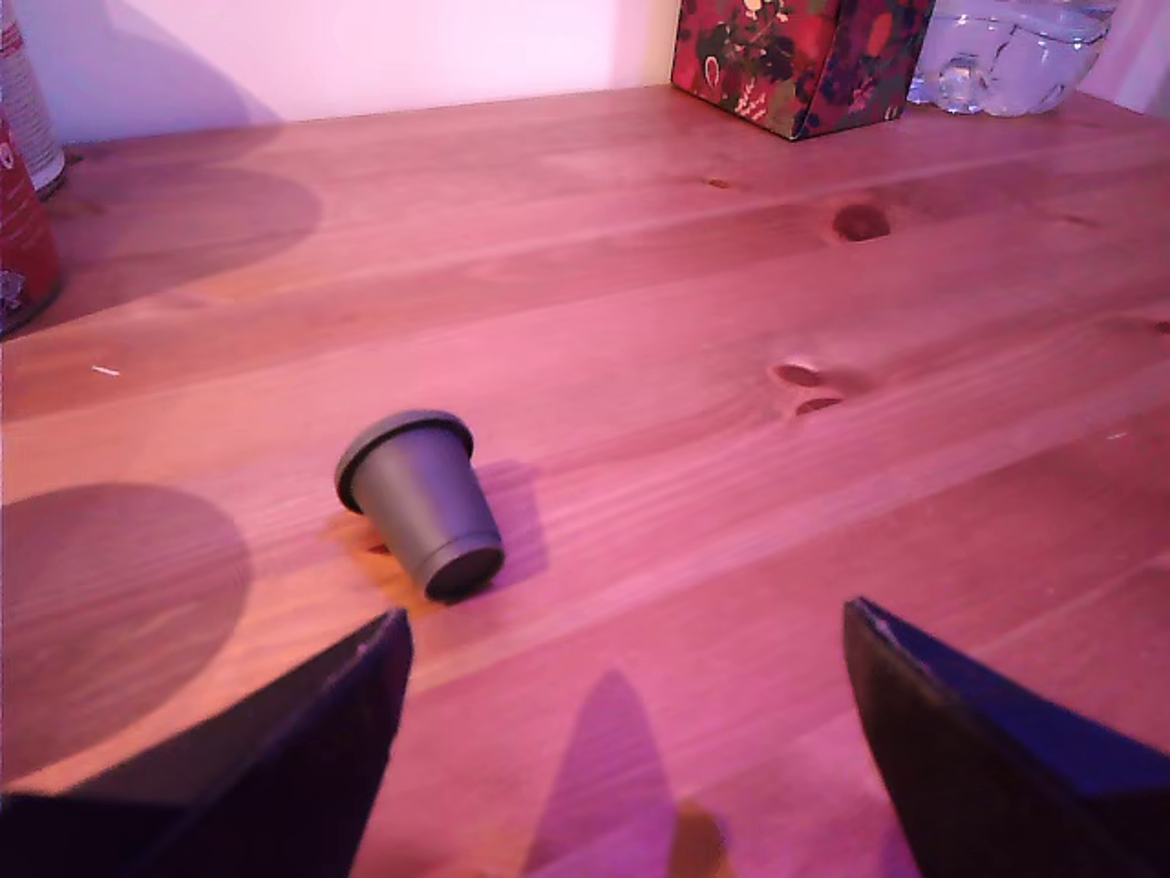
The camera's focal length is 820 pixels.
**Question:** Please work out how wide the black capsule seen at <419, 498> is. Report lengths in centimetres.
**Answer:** Around 2.8 cm, I'd say.

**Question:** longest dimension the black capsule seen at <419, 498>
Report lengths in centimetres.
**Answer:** Best guess, 4.7 cm.

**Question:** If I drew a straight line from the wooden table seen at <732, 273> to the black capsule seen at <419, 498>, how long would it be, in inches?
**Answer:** About 8.0 in, straight-line.

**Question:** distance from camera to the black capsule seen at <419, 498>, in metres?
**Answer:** I'd estimate 0.195 m.

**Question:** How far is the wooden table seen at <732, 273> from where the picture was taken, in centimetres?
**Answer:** 35.1 cm.

